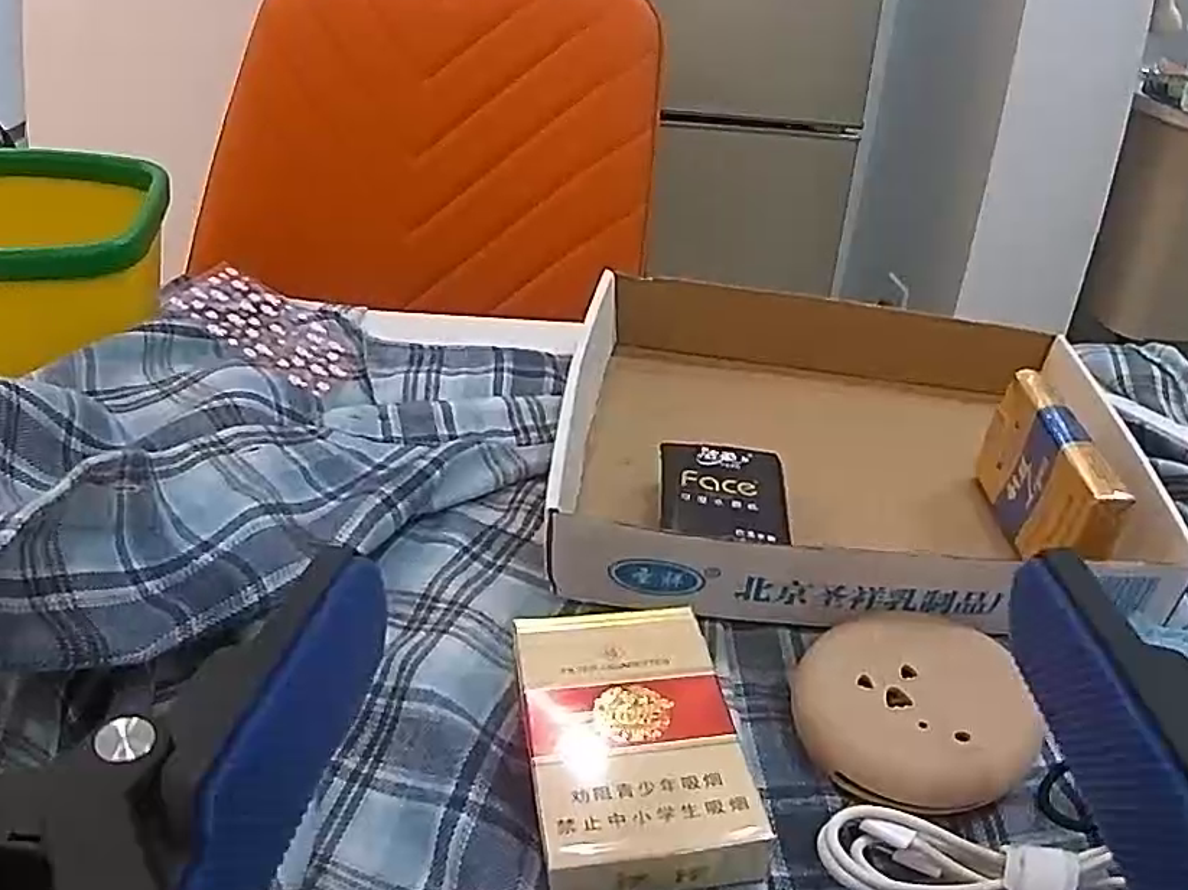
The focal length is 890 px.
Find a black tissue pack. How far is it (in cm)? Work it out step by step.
Position in the image: (725, 492)
Edges: (660, 488), (787, 497)
Span in the image = √((787 − 660)² + (497 − 488)²) = 127 px
Real span ≈ 4.8 cm
Distance = focal length × real span ÷ span in the image = 890 × 4.8 ÷ 127 = 33.6 cm
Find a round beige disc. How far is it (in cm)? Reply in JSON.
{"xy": [917, 706], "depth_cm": 25.0}
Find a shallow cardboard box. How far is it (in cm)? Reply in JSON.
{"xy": [845, 597], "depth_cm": 28.8}
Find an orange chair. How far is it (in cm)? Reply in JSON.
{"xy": [440, 136], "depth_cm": 63.4}
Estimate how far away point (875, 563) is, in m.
0.281
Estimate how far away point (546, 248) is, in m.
0.632
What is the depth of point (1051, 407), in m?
0.346
